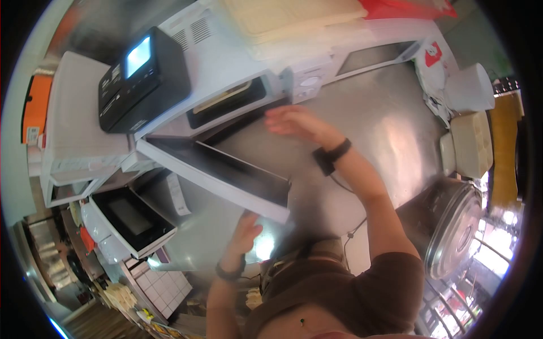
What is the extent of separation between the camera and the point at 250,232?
0.316 metres

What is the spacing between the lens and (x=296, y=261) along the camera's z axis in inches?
16.34

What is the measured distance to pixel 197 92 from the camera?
289 millimetres

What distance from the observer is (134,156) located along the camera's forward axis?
34.0 centimetres

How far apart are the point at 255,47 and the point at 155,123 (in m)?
0.243

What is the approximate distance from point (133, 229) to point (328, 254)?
0.635 m

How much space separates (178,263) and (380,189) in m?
0.822

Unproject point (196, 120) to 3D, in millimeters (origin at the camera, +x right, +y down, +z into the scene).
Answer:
(-213, -125, 512)

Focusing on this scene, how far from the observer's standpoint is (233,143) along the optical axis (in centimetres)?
57.1

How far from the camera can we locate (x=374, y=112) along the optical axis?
18.78 inches

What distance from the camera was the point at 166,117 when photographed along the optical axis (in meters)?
0.297

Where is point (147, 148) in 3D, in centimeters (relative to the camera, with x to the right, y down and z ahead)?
(-25.2, -2.5, 31.3)

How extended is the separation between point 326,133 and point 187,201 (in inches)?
21.52

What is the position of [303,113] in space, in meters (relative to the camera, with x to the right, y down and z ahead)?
(0.085, -0.103, 0.363)

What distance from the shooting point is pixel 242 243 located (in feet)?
1.024

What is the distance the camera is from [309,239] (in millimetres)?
533

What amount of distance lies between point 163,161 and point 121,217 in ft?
1.381
